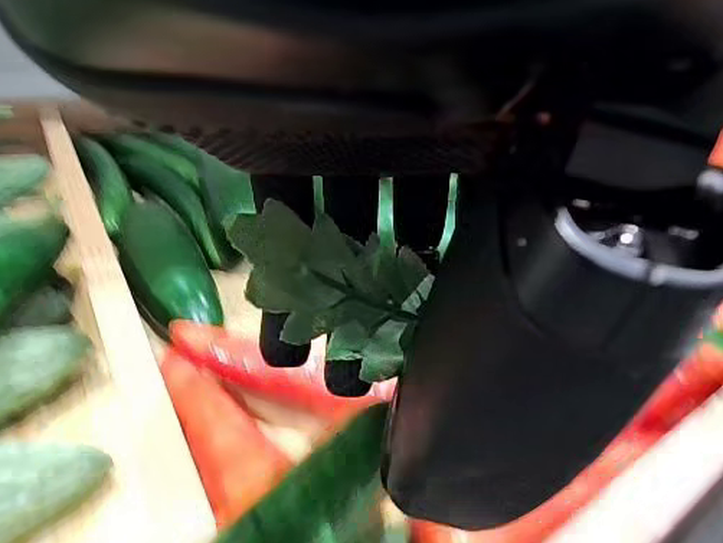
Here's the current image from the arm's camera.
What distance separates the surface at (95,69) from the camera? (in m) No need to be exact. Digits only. 0.06
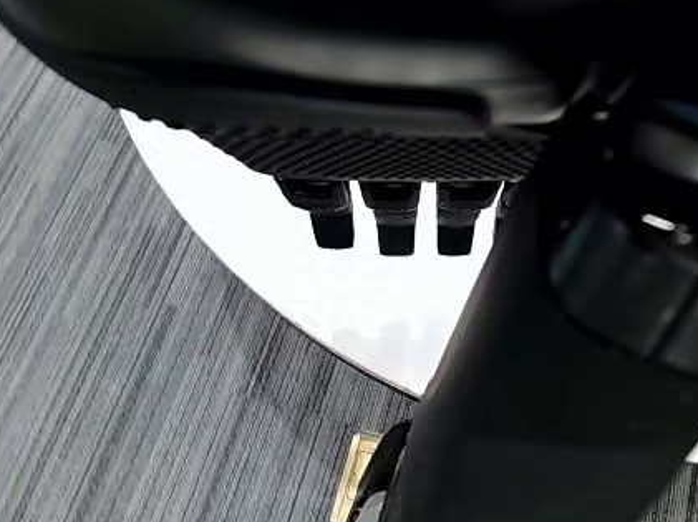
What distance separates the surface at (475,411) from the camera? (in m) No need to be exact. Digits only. 0.06
